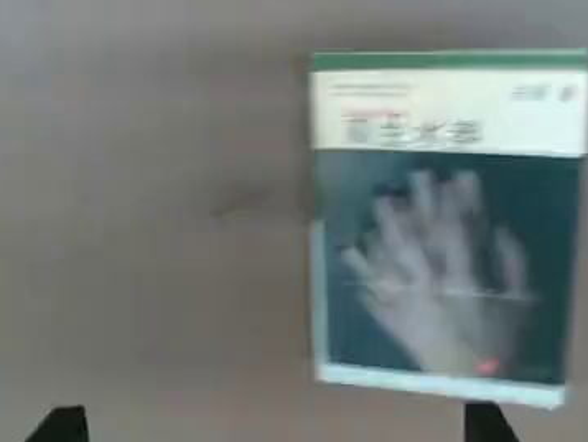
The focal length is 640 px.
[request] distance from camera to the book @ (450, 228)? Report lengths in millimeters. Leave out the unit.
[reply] 415
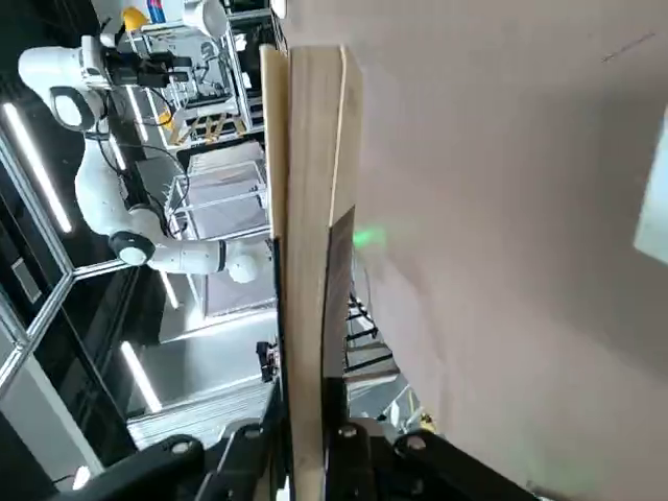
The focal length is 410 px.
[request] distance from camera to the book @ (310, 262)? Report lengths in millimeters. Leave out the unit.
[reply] 114
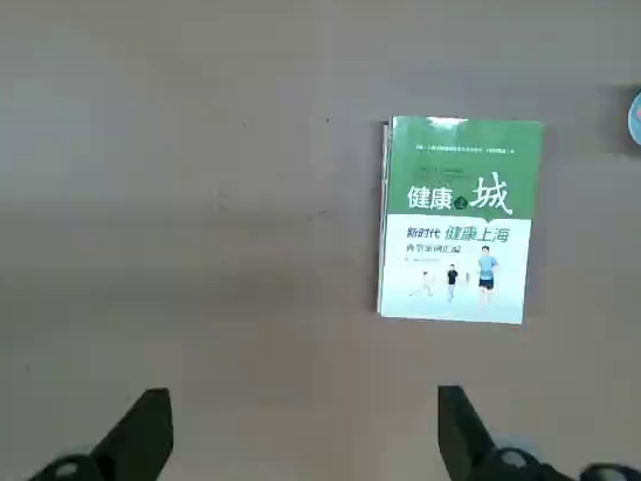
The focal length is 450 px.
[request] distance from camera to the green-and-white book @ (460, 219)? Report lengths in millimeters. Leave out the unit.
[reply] 530
